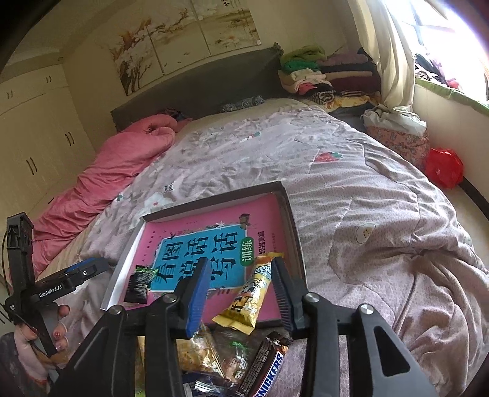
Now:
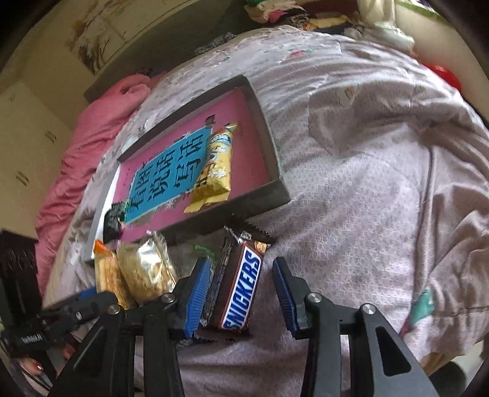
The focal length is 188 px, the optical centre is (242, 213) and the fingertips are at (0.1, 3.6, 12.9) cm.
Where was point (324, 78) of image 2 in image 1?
[349, 203]
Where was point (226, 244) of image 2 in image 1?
[263, 347]
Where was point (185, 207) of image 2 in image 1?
[216, 312]
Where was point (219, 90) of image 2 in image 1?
[256, 190]
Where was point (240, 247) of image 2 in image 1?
[275, 351]
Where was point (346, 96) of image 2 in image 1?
[363, 235]
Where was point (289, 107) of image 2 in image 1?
[318, 237]
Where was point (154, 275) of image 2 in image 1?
[202, 357]
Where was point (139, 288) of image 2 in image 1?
[185, 363]
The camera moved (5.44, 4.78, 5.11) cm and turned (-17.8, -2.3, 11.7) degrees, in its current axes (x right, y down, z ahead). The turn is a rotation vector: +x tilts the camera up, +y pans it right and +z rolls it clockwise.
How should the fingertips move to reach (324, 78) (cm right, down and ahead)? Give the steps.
In image 1: (349, 203)
Lens distortion: too large to triangulate
Depth ~ 17.6 cm
Right of the camera ~ 10.5 cm
Down from the camera ~ -17.3 cm
From the fingertips = (right, down, depth) - fingertips = (10.5, -17.3, 17.6) - (0.1, 3.6, 12.9) = (10.4, -20.9, 4.7) cm
Between the fingers? no
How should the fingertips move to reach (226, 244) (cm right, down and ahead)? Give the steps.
In image 1: (263, 347)
Lens distortion: too large to triangulate
Depth ~ 11.6 cm
Right of the camera = (x - centre x) * depth / focal length = (226 - 242) * 11.6 / 188 = -1.0 cm
Down from the camera = (y - centre y) * depth / focal length = (244 - 213) * 11.6 / 188 = 1.9 cm
From the fingertips = (right, down, depth) - fingertips = (-1.0, 1.9, 11.6) - (0.1, 3.6, 12.9) = (-1.1, -1.7, -1.3) cm
Between the fingers? no
